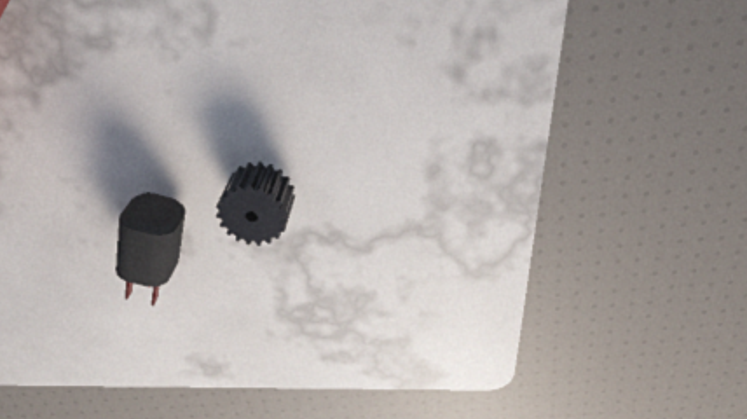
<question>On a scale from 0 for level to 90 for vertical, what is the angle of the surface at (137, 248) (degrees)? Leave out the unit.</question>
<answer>1</answer>
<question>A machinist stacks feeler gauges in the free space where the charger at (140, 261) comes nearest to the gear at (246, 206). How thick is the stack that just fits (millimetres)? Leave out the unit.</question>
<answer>20</answer>
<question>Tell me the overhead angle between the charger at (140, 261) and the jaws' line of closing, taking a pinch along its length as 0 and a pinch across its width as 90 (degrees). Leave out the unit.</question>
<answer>74</answer>
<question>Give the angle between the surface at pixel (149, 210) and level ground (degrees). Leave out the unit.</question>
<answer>90</answer>
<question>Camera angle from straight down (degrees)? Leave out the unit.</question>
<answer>32</answer>
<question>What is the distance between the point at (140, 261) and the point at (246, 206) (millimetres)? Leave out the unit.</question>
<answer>57</answer>
